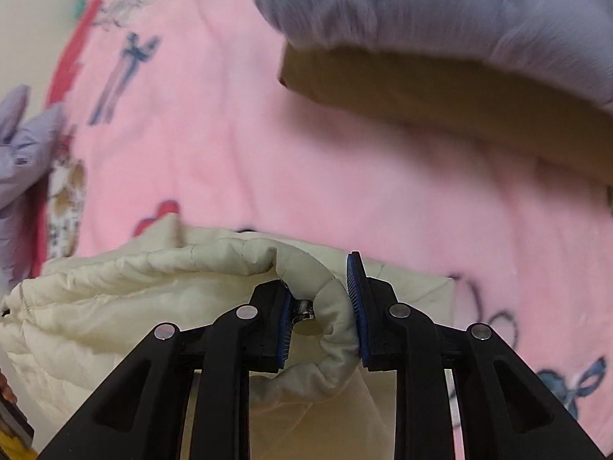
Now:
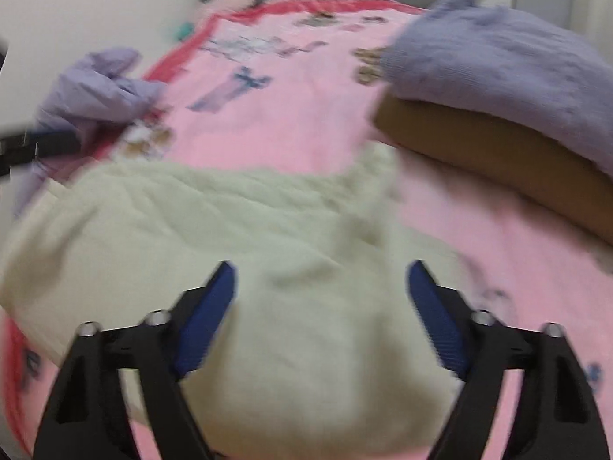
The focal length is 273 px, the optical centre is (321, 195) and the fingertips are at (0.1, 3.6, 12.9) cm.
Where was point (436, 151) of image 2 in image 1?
[395, 112]
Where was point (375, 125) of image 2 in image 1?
[284, 86]
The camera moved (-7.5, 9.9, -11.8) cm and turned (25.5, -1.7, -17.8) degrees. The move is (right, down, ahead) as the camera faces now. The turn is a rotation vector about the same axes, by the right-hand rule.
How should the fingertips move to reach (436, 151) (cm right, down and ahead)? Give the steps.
In image 1: (395, 112)
Lens distortion: small
Corrected for the turn = (395, 112) rotated by (-25.5, 1.7, 17.8) degrees = (405, 262)
Disparity in y = 262 - 151 = 111 px
Pixels from centre = 262 - 195 = 67 px
Depth = (focal length * move down - pixels from centre * move ahead) / disparity = (273 * 9.9 - 67 * (-11.8)) / 111 = (2702.7 - (-790.6)) / 111 = 3493.3 / 111 = 31.5 cm
Right of the camera ≈ 14.2 cm
Down from the camera ≈ -5.5 cm
Offset = (right, down, depth) - fingertips = (14.2, -5.5, 31.5) - (0.1, 3.6, 12.9) = (14.1, -9.1, 18.6) cm
Between the fingers? no
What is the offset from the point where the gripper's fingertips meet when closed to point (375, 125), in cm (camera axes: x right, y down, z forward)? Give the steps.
In image 1: (284, 86)
Lens distortion: small
Corrected for the turn = (284, 86) rotated by (-25.5, 1.7, 17.8) degrees = (309, 207)
Disparity in y = 207 - 125 = 82 px
Pixels from centre = 207 - 195 = 12 px
Depth = (focal length * move down - pixels from centre * move ahead) / disparity = (273 * 9.9 - 12 * (-11.8)) / 82 = (2702.7 - (-141.6)) / 82 = 2844.3 / 82 = 34.7 cm
Right of the camera ≈ 7.1 cm
Down from the camera ≈ -9.2 cm
Offset = (right, down, depth) - fingertips = (7.1, -9.2, 34.7) - (0.1, 3.6, 12.9) = (7.0, -12.8, 21.8) cm
Between the fingers? no
